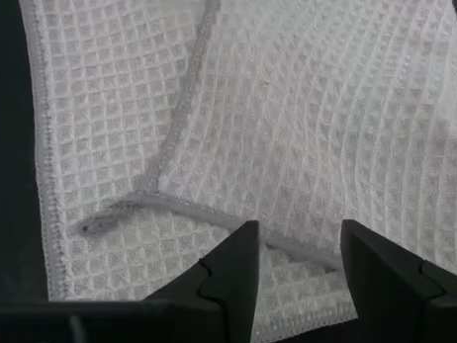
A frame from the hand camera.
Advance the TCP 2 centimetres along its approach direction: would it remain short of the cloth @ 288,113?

Yes

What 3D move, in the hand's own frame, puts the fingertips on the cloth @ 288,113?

Left by 0.4 centimetres, up by 3.6 centimetres, forward by 4.2 centimetres

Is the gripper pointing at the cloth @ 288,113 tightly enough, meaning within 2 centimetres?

No

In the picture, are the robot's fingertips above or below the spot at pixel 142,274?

Above

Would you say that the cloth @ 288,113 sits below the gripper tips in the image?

No

